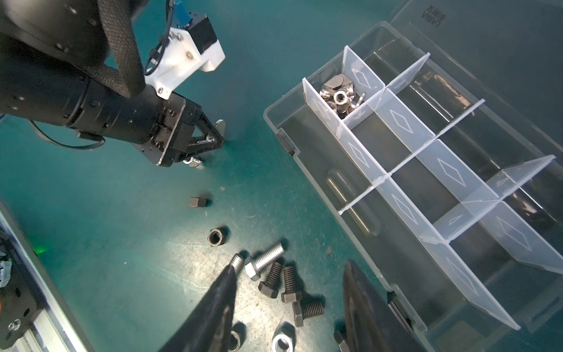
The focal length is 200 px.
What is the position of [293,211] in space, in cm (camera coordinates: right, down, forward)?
(1.7, 5.3, 26.5)

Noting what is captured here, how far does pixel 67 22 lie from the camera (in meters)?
0.116

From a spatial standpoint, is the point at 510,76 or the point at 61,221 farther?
the point at 61,221

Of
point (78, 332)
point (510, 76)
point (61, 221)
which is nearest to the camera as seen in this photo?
point (510, 76)

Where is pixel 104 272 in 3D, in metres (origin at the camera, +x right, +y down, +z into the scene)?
(-0.259, 0.142, 0.289)

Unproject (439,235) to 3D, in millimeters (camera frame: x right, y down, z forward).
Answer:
(150, 58, 185)

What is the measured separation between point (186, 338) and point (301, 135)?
0.827 ft

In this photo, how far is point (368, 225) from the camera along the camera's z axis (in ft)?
0.806

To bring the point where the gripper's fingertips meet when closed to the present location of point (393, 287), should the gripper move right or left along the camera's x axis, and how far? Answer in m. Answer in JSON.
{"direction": "right", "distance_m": 0.106}

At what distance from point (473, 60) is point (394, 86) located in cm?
9.2

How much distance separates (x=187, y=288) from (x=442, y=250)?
302 mm

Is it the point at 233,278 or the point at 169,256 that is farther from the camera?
the point at 169,256

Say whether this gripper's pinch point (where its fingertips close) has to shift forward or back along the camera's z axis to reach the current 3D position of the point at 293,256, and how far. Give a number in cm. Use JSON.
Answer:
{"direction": "forward", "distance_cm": 15.6}

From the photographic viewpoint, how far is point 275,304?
242 millimetres

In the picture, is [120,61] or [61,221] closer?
[120,61]

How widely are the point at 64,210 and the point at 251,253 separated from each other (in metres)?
0.330

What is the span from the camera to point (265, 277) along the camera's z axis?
0.251 m

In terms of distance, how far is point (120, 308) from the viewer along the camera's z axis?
0.895 ft

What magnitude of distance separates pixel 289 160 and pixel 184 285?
21.4 centimetres

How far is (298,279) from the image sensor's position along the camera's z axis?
0.244m

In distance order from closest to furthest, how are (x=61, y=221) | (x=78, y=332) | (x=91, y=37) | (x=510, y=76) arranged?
(x=91, y=37), (x=510, y=76), (x=78, y=332), (x=61, y=221)

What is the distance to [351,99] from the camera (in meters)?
0.270

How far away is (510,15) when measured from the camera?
0.712 feet

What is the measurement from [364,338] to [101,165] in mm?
434

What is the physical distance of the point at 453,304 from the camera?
0.698ft

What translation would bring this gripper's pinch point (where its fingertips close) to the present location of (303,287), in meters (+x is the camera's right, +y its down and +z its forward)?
(0.028, 0.084, 0.145)

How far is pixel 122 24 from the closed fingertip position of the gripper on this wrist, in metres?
0.163
